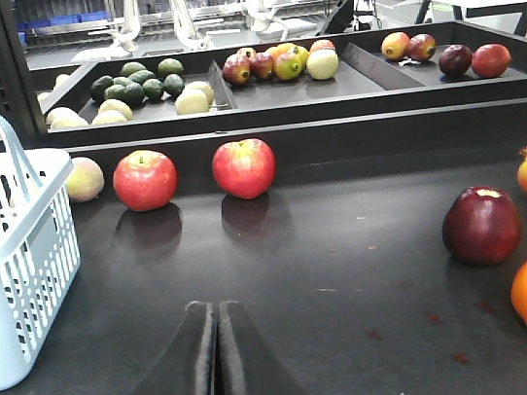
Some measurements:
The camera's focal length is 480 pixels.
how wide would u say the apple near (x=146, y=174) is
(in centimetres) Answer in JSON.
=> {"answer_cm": 9.7}
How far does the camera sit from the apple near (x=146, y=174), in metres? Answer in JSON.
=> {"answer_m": 0.715}
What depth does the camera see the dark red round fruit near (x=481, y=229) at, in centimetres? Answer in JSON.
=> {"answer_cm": 50.4}
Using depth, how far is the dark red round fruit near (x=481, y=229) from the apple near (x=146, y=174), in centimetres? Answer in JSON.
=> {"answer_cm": 44.1}
